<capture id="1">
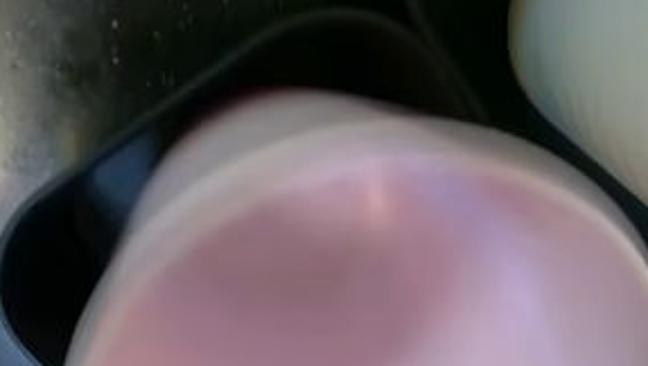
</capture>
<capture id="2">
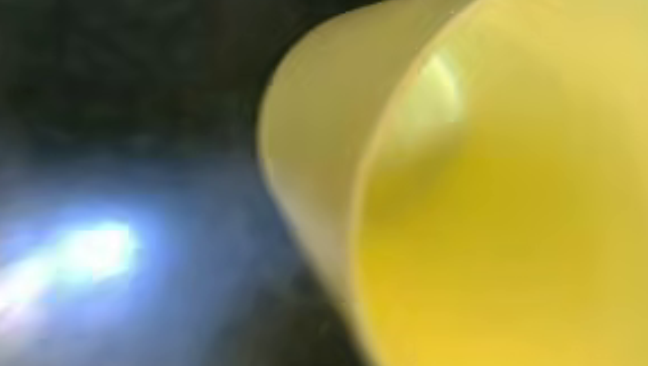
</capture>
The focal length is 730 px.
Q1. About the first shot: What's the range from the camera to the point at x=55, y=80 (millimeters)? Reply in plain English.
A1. It's about 154 mm away.

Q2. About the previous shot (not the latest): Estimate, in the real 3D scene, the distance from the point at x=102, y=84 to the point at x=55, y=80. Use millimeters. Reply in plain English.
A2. It's about 10 mm.

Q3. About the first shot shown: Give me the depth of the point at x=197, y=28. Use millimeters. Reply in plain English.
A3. About 161 mm from the camera.

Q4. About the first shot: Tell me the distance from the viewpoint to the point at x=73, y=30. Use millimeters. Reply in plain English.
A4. That's 153 mm.

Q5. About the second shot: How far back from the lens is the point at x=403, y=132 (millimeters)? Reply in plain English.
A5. About 201 mm from the camera.

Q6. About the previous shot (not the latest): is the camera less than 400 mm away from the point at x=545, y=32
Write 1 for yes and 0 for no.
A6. 1

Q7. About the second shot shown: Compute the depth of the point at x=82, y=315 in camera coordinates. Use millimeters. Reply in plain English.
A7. That's 177 mm.

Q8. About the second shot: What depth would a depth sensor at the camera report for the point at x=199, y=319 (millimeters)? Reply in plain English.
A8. About 190 mm.

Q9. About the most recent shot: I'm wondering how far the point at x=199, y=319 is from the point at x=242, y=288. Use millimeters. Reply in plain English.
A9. My estimate is 14 mm.

